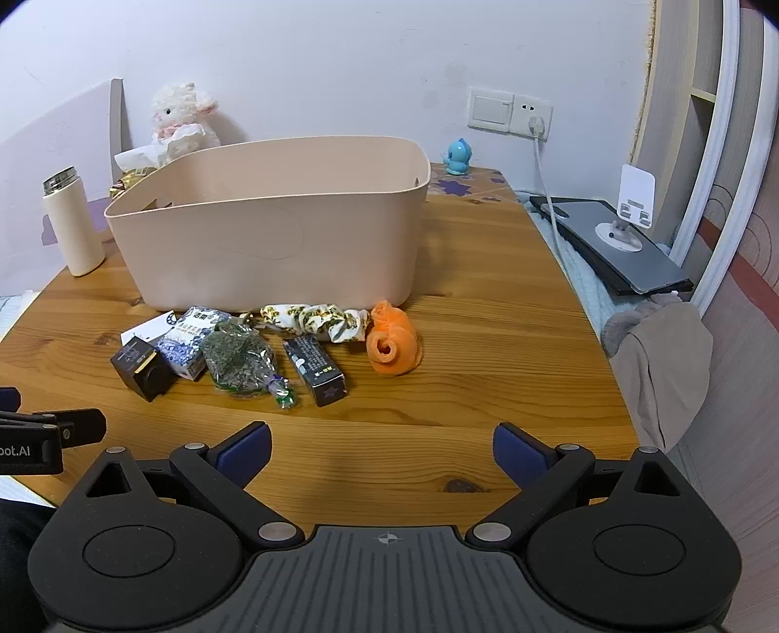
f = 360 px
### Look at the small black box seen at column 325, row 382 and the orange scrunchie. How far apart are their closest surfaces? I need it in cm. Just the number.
2.3

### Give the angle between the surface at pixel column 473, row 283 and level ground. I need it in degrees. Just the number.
0

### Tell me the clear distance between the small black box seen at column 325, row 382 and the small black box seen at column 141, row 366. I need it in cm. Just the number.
9.3

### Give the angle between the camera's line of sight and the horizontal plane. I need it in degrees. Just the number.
40

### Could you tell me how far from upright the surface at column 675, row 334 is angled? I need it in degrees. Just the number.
59

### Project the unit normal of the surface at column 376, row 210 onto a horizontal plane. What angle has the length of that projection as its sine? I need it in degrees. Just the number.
84

